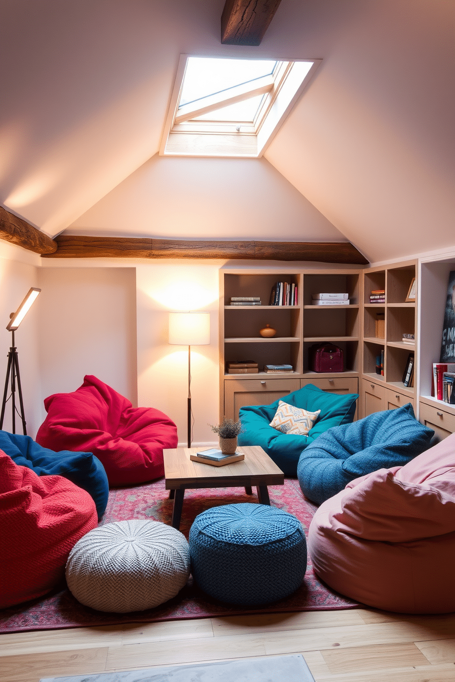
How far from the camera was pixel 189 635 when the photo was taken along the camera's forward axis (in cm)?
228

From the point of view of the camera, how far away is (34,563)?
98.6 inches

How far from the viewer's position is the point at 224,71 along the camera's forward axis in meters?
3.86

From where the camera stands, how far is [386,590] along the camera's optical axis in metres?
2.42

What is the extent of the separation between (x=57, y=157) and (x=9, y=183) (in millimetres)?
372

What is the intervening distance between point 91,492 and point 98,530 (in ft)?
2.01

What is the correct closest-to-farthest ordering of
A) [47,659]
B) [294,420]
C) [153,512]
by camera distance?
1. [47,659]
2. [153,512]
3. [294,420]

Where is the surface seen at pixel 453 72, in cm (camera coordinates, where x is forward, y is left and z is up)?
(250, -106, 126)

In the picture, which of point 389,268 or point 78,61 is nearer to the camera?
point 78,61

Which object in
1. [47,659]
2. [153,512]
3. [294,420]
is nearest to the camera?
[47,659]

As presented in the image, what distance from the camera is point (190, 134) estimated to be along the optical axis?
4711 mm

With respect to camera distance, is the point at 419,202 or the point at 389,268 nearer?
the point at 419,202

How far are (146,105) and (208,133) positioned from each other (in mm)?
1324

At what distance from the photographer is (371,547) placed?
2480mm

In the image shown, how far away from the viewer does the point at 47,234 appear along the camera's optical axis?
4758 mm

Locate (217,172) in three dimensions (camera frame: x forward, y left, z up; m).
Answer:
(4.93, 0.09, 1.56)

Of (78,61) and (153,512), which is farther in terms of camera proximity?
(153,512)

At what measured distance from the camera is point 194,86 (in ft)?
13.4

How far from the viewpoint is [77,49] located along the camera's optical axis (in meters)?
2.33

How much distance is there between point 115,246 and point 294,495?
112 inches

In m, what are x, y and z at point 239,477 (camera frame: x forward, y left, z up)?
(3.29, -0.08, -0.85)

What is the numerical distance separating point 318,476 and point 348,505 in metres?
1.03

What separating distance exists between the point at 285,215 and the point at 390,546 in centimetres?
359
